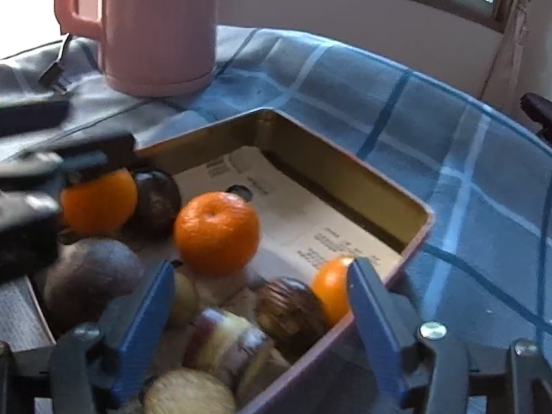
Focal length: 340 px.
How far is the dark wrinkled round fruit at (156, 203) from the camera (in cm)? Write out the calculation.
True size ~ 3.9 cm
Edge pixels: (155, 238), (158, 170)
Apparent size = sqrt((158 - 155)**2 + (238 - 170)**2) = 68 px
Depth = focal length * true size / apparent size = 340 * 3.9 / 68 = 19.5 cm
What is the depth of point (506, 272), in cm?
20.8
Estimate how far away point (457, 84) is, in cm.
179.6
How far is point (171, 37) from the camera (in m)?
0.321
